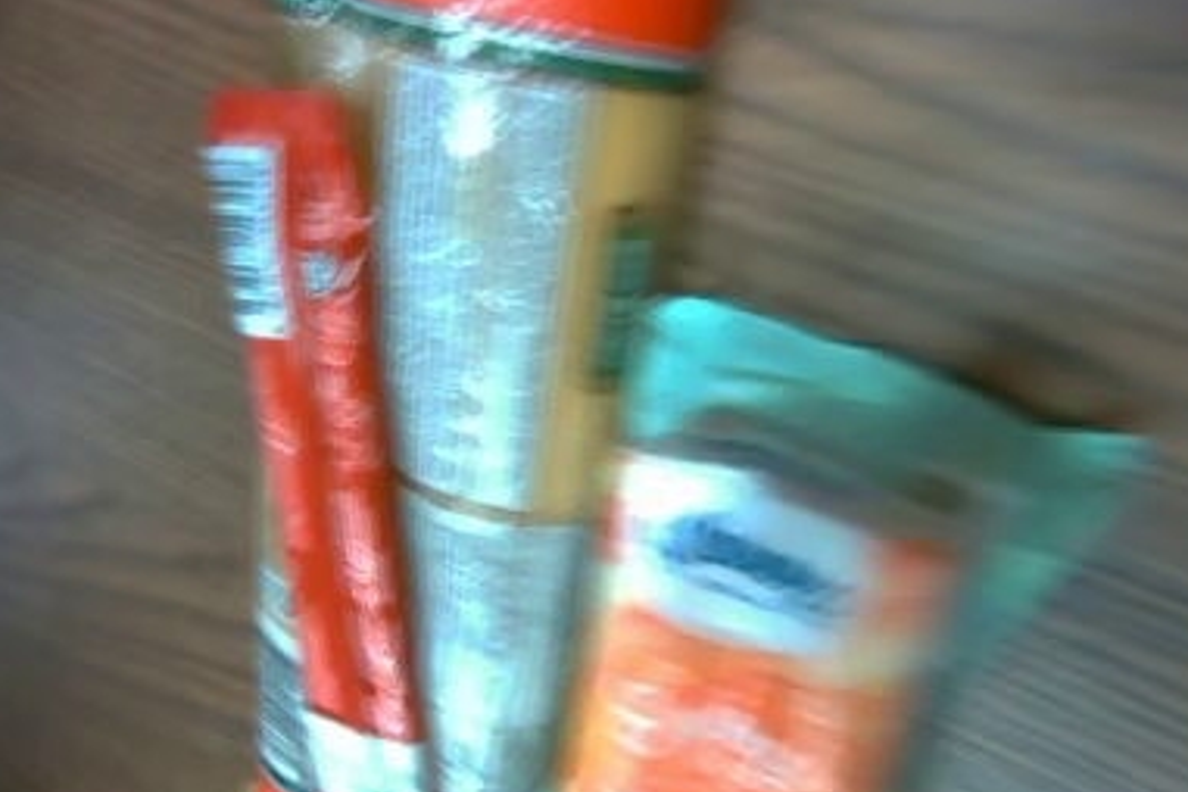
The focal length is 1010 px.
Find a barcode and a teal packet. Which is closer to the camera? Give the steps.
Barcode: at (241, 173), depth ~ 17.4 cm
Teal packet: at (852, 516), depth ~ 14.4 cm
Depths: 14.4 < 17.4
Answer: teal packet
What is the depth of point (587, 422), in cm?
18.6
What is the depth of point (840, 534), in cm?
14.3
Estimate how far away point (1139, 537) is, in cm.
17.2
